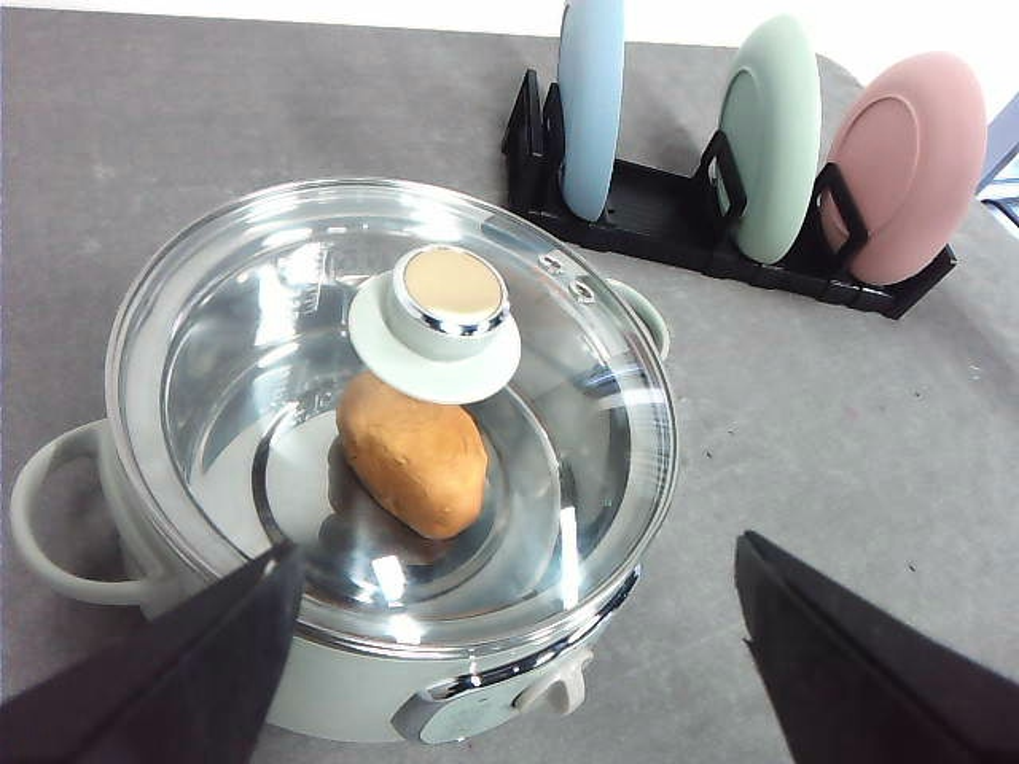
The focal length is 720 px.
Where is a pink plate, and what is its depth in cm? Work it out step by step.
Position in the image: (909, 158)
Opposite edges: (896, 64), (926, 262)
Size in pixels = √((926 - 896)² + (262 - 64)²) = 200 px
Physical size ≈ 17.3 cm
Depth = focal length × physical size / size in pixels = 720 × 17.3 / 200 = 62.3 cm
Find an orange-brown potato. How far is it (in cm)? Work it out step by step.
Position in the image: (413, 456)
Opposite edges: (339, 433), (485, 488)
Size in pixels = √((485 - 339)² + (488 - 433)²) = 156 px
Physical size ≈ 7.6 cm
Depth = focal length × physical size / size in pixels = 720 × 7.6 / 156 = 35.1 cm
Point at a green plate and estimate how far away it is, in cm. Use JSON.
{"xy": [773, 136], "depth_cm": 56.5}
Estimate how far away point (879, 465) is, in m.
0.584
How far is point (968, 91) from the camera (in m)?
0.560
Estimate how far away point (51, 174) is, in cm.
49.6
